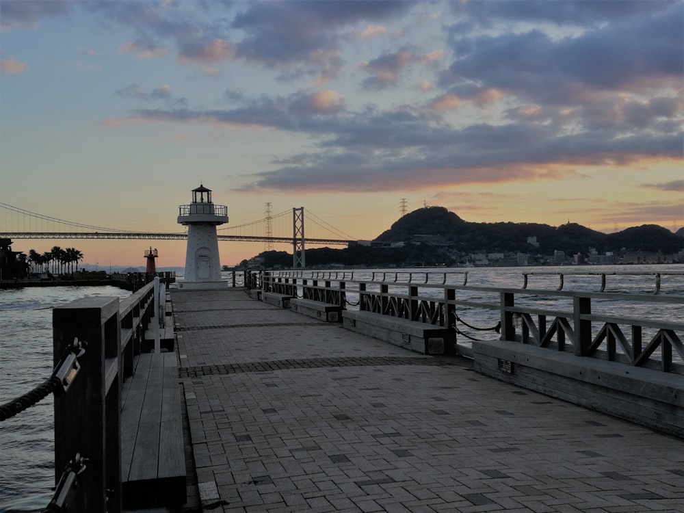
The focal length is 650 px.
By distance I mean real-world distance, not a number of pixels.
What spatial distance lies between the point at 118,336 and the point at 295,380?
202 inches

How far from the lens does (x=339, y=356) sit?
10445 mm

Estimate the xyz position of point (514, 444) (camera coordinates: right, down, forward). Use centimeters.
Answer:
(138, 151, 520)

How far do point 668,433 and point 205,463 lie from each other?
12.7 ft

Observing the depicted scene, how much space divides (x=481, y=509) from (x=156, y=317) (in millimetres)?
6905

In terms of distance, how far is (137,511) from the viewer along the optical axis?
340cm

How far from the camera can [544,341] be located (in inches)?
327

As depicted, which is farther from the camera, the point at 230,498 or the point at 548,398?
the point at 548,398

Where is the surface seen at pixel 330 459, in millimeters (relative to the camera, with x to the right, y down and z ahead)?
(-89, 1514, 4836)

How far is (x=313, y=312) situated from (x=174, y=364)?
11.6 m

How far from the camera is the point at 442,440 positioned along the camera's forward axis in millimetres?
5316

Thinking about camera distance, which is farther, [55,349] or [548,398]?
[548,398]

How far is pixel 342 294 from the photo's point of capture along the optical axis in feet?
61.2

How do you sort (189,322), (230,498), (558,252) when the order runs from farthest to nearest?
(558,252), (189,322), (230,498)

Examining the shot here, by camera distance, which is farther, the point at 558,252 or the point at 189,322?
the point at 558,252

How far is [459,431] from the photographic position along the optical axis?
5.61 meters

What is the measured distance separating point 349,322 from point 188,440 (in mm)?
9722

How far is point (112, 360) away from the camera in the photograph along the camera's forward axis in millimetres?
3039

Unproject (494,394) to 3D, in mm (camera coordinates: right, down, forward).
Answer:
(1720, 1557, 7344)

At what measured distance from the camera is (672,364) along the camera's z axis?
615cm

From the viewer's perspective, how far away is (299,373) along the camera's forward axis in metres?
8.77

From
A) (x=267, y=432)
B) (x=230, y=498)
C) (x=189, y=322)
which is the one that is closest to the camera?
(x=230, y=498)

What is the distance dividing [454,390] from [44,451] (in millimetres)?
4970
